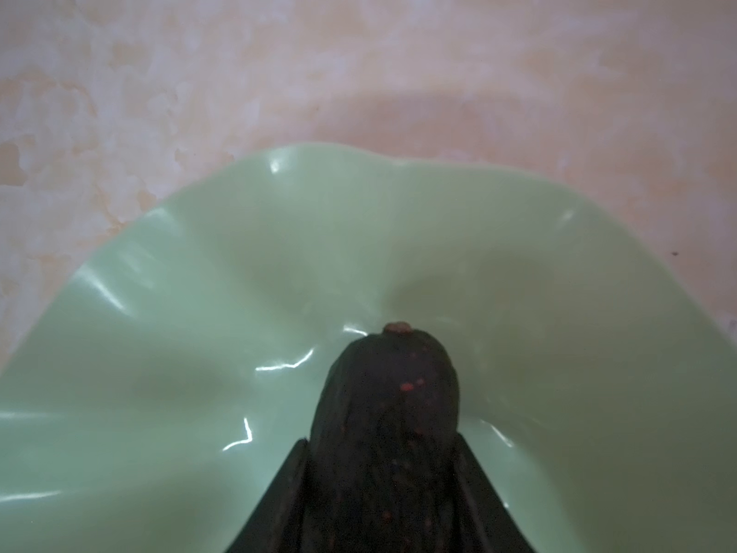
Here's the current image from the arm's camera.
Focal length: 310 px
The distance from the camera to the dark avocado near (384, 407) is 7.5 centimetres.
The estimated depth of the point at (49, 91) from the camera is 19.1 centimetres.
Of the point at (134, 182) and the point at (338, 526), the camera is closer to the point at (338, 526).
